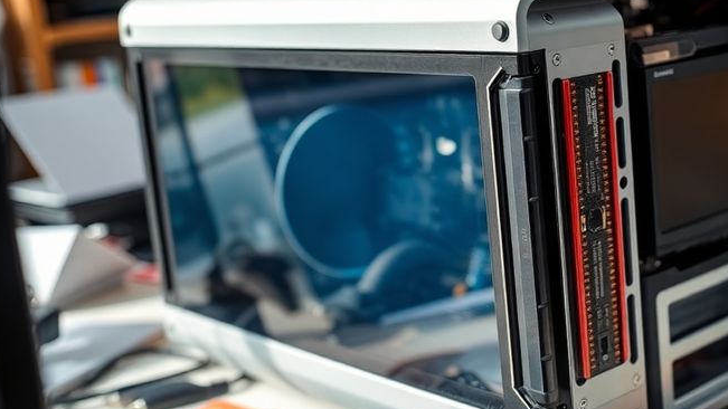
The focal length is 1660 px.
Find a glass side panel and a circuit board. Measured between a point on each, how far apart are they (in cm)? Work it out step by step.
Glass side panel: pixel (333, 215), depth ~ 164.3 cm
Circuit board: pixel (596, 222), depth ~ 121.6 cm
Offset across the image ~ 24.9 cm
Depth offset = 164.3 - 121.6 = 42.7 cm
Total distance = sqrt(offset across the image**2 + depth offset**2) = sqrt(24.9**2 + 42.7**2) = 49.4 cm
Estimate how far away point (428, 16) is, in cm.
122.4
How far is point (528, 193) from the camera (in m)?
1.18
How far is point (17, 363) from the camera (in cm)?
85.1
